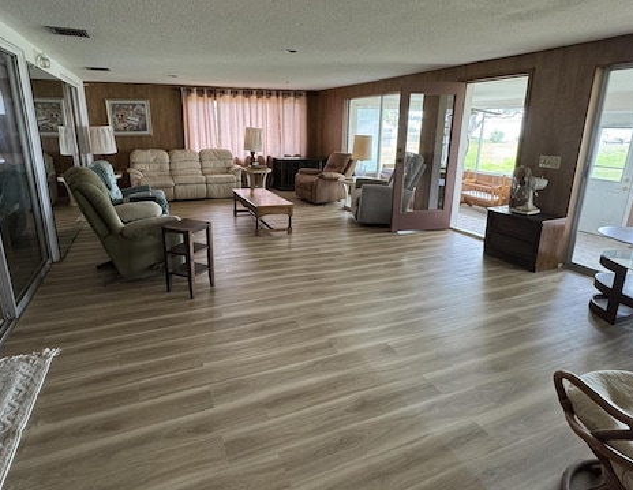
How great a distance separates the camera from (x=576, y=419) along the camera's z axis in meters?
1.35

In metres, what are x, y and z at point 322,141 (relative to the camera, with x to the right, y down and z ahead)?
(0.14, -2.58, 8.39)

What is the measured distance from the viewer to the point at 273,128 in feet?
26.2

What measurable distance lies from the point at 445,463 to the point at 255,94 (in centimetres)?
758

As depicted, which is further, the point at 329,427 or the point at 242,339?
the point at 242,339

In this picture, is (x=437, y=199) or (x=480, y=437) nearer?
(x=480, y=437)

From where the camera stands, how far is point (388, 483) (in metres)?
1.55

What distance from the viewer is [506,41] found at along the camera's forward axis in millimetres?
3383

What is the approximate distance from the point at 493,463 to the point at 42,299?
3328mm

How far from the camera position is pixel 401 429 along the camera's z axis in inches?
71.4

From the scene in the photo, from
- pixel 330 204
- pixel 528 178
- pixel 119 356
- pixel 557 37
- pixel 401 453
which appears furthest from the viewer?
pixel 330 204

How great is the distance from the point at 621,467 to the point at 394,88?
233 inches

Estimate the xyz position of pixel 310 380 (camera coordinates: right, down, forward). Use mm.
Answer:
(-41, 773, 2107)

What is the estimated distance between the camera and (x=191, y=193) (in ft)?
22.0

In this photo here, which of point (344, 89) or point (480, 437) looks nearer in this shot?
point (480, 437)

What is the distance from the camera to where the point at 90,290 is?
10.1ft

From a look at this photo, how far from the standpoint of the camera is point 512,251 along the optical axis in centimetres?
396

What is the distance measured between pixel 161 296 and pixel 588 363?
124 inches

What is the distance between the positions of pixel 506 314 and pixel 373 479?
1923 millimetres

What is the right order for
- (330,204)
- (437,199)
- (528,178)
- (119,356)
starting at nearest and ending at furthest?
(119,356), (528,178), (437,199), (330,204)

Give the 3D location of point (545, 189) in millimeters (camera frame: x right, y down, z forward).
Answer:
(2560, -653, 3999)

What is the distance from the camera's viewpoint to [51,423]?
173 cm

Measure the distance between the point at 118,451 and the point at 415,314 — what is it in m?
2.13
